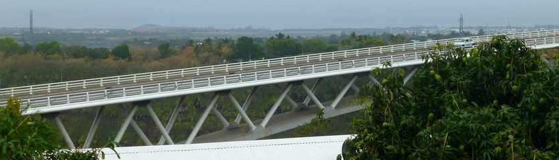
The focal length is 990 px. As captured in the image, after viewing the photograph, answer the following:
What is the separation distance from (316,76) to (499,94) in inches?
1424

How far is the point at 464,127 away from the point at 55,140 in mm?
8667

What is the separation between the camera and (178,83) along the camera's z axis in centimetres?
5190

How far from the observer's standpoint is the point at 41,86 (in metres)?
52.5

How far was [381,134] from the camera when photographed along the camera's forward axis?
20.0 metres

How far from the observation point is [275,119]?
60.0m

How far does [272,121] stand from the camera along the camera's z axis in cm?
5913

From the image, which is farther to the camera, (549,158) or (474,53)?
(474,53)

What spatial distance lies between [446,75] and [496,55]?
3.66 feet

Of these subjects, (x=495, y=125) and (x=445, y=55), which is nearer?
(x=495, y=125)

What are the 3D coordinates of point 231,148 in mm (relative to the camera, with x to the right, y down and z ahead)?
(-1720, 2489, 35697)

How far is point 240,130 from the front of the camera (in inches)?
2270

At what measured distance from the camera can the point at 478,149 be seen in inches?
690

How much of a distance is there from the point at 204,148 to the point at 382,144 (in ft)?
53.3

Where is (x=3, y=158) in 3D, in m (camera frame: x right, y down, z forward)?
(-4.94, 1.40, 17.70)

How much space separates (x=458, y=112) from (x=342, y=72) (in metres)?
39.4

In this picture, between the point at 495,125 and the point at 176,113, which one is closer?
the point at 495,125

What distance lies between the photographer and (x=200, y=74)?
5787cm

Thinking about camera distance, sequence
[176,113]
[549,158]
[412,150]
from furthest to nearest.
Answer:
[176,113], [412,150], [549,158]

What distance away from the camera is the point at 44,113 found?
46.5 metres

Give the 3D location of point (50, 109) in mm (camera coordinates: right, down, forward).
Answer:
(-10663, 1386, 46121)

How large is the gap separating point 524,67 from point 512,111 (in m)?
1.76

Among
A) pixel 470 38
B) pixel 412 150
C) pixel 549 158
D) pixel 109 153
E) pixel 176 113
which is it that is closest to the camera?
pixel 549 158
